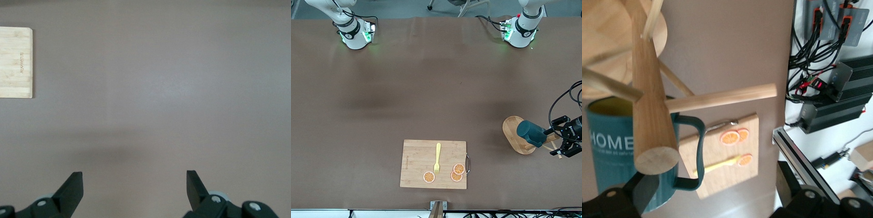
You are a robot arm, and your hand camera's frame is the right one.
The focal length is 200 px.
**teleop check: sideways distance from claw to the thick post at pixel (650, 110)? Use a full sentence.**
The sideways correction needed to align the end effector with the thick post at pixel (650, 110) is 4.1 cm left.

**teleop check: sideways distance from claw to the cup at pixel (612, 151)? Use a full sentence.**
The sideways correction needed to align the end effector with the cup at pixel (612, 151) is 8.2 cm left.

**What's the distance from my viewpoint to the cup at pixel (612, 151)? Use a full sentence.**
Seen from the camera, the cup at pixel (612, 151) lies at a depth of 15.6 cm.

